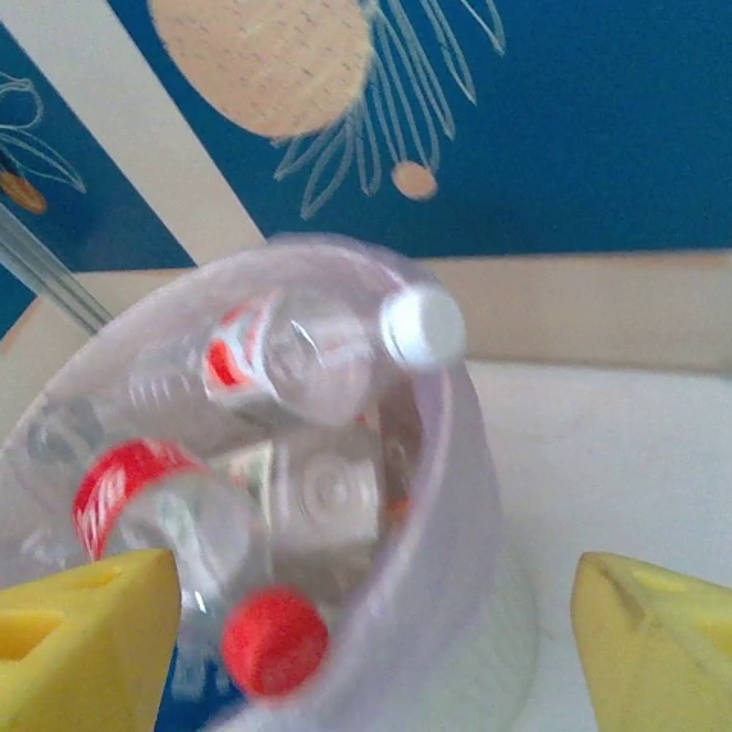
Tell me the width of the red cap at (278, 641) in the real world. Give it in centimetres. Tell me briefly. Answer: Something like 3.1 centimeters.
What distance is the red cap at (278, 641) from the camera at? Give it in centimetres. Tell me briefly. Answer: About 17.2 centimeters from the camera.
